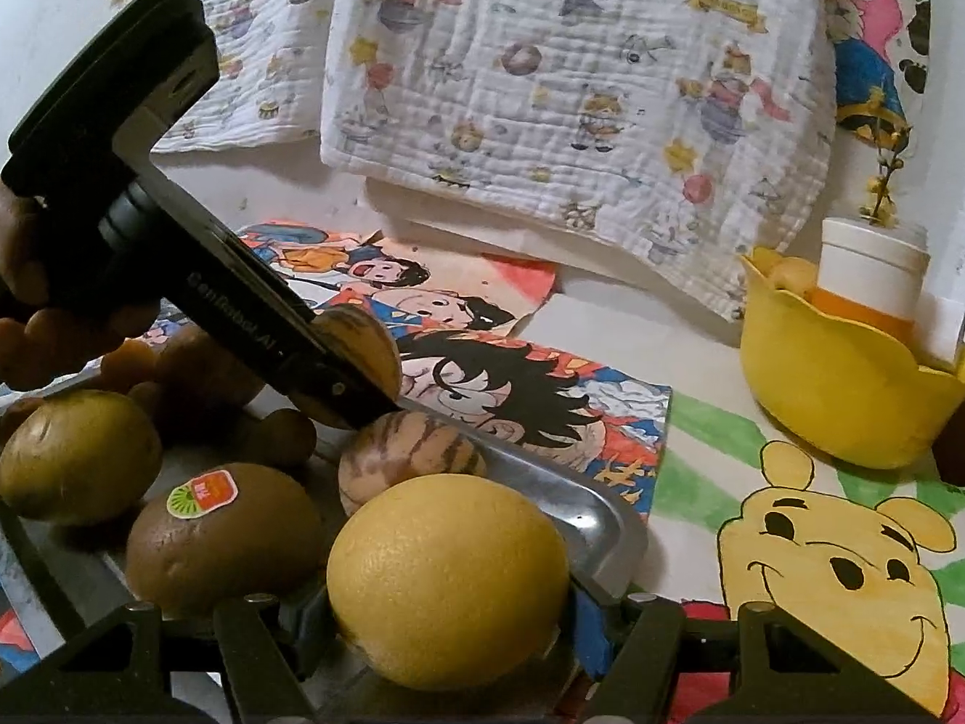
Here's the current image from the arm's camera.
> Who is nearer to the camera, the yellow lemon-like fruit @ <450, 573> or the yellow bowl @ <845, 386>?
The yellow lemon-like fruit
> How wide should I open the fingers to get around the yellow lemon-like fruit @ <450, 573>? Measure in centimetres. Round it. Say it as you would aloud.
Five centimetres
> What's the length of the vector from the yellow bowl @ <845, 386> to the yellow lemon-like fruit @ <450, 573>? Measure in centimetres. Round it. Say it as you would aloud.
Twenty-eight centimetres
